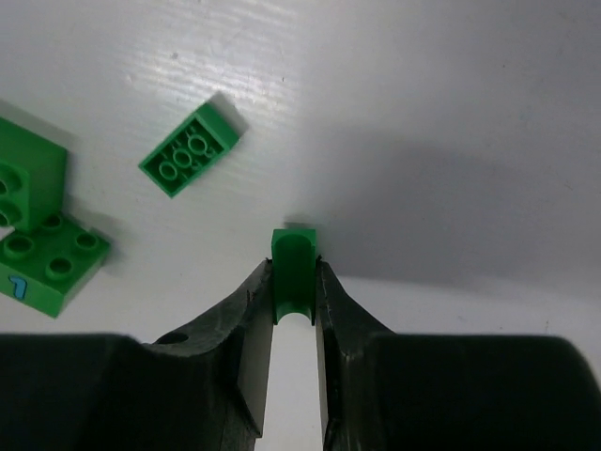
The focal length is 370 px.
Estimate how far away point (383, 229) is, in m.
0.136
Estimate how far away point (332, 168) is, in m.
0.125
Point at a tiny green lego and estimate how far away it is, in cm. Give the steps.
Location: (47, 263)
Edge pixels: (22, 302), (70, 220)
Apparent span = √((70 − 22)² + (302 − 220)²) = 95 px
True span ≈ 3.6 cm
Distance = focal length × true span / apparent span = 370 × 3.6 / 95 = 14.0 cm
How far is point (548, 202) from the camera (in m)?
0.120
